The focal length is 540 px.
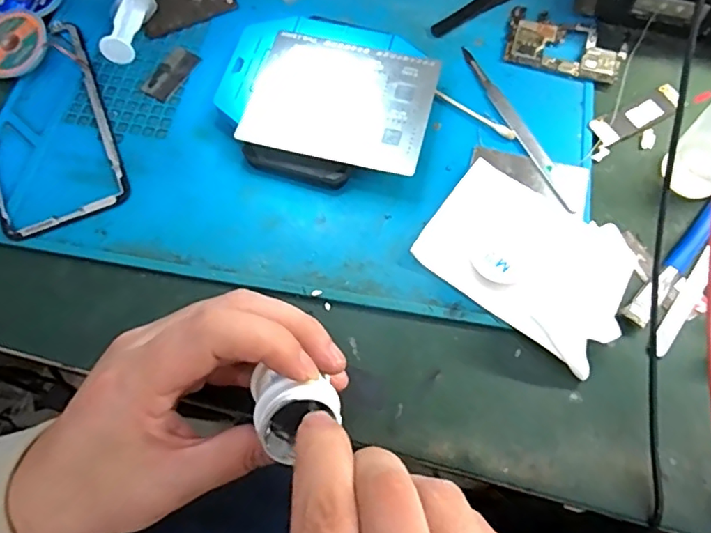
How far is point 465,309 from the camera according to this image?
11.21 inches

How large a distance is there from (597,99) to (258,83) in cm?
20.6

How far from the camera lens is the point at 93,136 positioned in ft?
1.091

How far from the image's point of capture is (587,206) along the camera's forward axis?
0.985 ft

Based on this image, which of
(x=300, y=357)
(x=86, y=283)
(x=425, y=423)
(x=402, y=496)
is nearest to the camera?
(x=402, y=496)

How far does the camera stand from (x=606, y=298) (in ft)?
0.917

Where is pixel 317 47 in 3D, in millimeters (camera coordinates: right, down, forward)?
(-22, -130, 323)

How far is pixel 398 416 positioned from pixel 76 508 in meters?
0.138

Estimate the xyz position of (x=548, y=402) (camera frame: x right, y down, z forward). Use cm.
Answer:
(9.7, 6.8, 26.8)

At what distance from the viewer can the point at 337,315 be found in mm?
290

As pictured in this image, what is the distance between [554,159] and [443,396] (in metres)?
0.152

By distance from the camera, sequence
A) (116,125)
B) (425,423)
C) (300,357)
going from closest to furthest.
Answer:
(300,357)
(425,423)
(116,125)

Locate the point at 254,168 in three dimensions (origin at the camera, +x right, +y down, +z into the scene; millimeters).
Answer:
(-58, -57, 319)

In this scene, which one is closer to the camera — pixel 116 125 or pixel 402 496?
pixel 402 496

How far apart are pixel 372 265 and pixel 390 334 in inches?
1.52

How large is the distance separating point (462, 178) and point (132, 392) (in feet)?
0.645

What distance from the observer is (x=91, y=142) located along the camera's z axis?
331mm

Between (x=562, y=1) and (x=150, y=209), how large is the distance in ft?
0.970

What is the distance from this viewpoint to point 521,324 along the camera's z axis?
0.277 metres

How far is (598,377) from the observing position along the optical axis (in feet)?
0.885

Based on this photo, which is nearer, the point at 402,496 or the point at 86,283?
the point at 402,496

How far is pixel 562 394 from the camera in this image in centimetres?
26.9
